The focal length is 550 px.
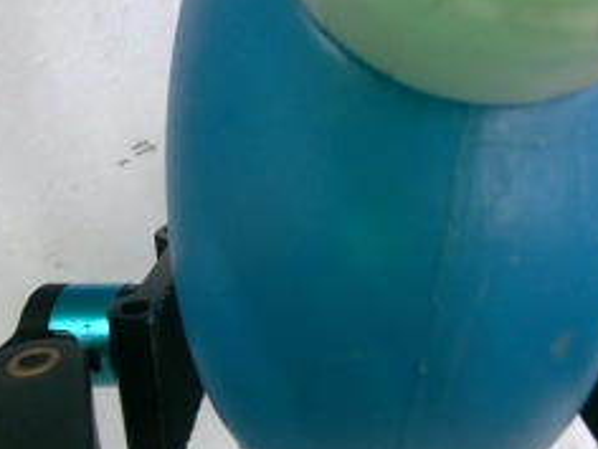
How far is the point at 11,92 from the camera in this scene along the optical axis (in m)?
0.227

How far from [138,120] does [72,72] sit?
0.036m

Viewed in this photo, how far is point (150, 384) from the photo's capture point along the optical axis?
7.5 centimetres

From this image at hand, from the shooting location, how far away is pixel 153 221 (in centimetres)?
21.5

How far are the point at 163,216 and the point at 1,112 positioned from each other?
0.265 ft

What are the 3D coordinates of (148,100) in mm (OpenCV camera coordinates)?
(-62, -51, 227)

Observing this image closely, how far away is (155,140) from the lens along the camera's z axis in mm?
223

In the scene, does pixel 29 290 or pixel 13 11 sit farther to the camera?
pixel 13 11

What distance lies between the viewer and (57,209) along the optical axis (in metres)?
0.215

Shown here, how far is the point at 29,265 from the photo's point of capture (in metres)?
0.210

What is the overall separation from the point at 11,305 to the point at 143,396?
155mm

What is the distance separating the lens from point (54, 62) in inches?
9.10

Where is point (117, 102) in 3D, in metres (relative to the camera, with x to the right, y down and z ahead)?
(-0.074, -0.050, 0.227)

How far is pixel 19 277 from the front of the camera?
20.9 centimetres

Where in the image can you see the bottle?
(414, 254)

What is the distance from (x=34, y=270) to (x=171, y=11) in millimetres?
121
